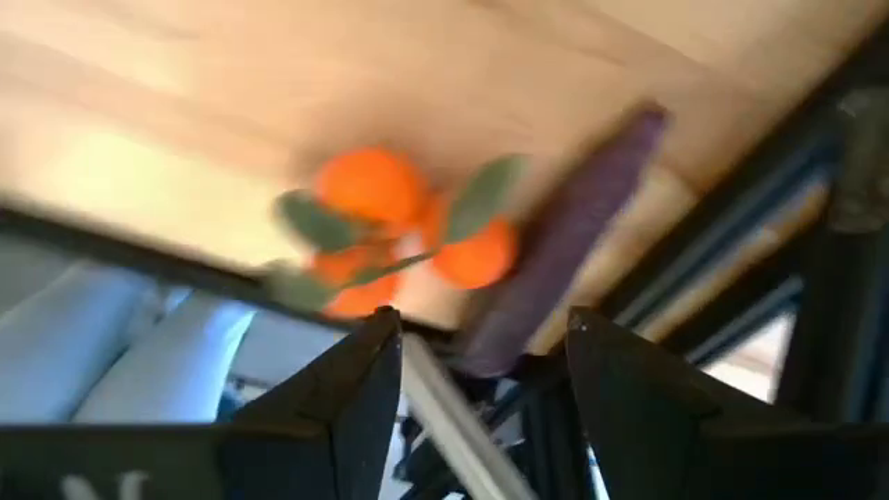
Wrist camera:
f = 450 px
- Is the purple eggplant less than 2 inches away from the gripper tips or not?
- No.
